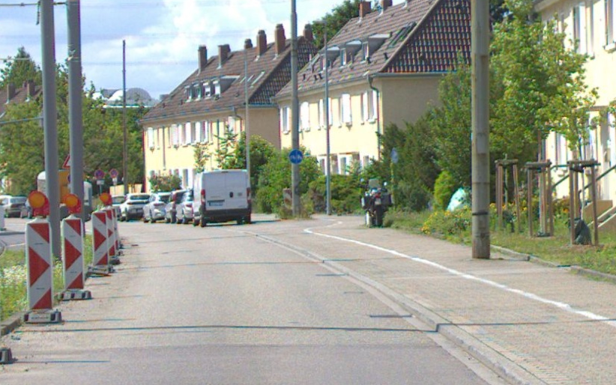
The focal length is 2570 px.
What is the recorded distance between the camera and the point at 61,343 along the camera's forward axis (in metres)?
25.1

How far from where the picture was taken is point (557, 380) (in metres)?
18.6

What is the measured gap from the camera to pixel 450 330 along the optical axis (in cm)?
2645

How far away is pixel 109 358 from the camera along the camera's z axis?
2271cm

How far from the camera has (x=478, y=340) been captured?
24.3m
